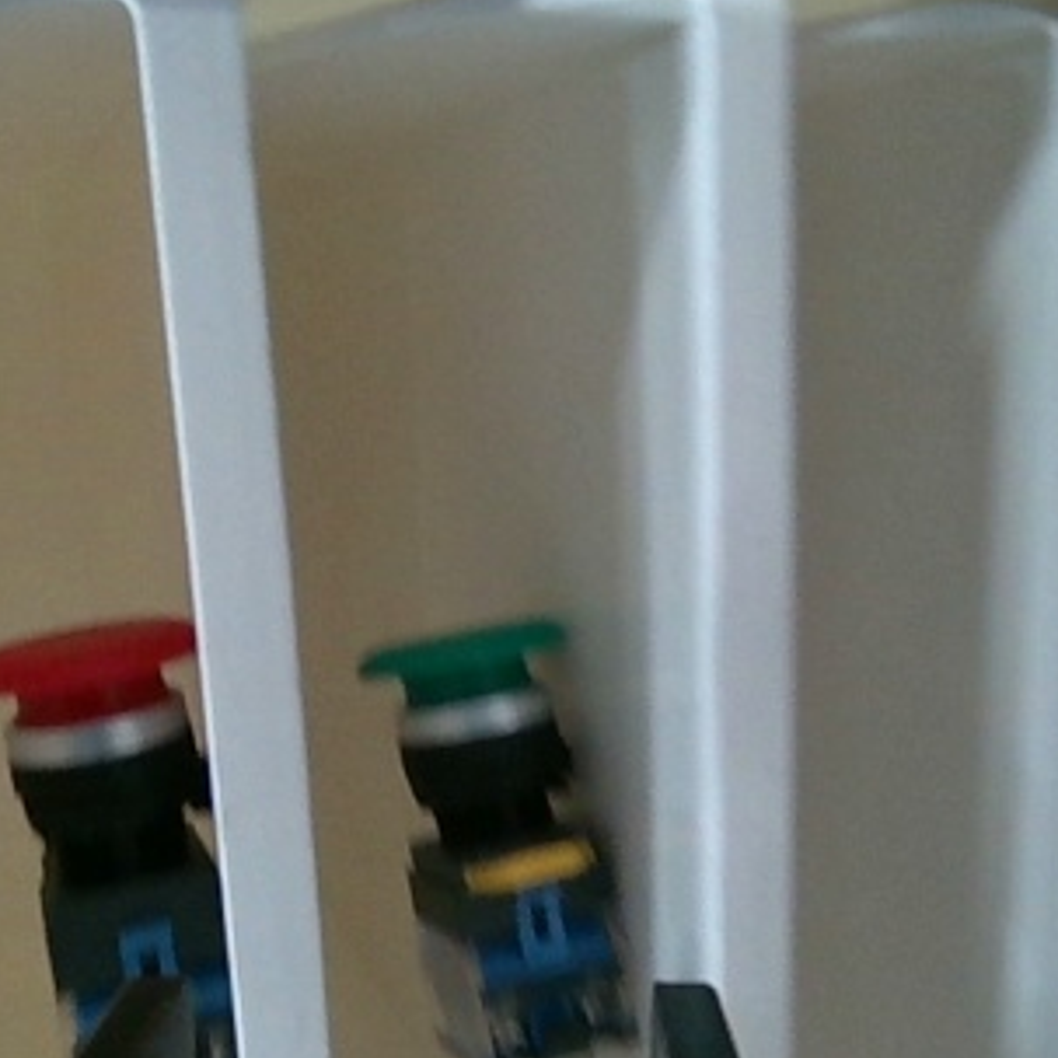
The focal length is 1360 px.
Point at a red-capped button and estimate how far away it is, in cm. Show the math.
Pixel: (96, 672)
Endpoints: (73, 631), (88, 721)
Span in pixels = √((88 − 73)² + (721 − 631)²) = 91 px
Actual span ≈ 1.4 cm
Distance from the camera = focal length × actual span ÷ span in pixels = 1360 × 1.4 ÷ 91 = 20.9 cm
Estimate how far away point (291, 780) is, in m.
0.169
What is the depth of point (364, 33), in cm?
18.2
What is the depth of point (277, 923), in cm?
17.1
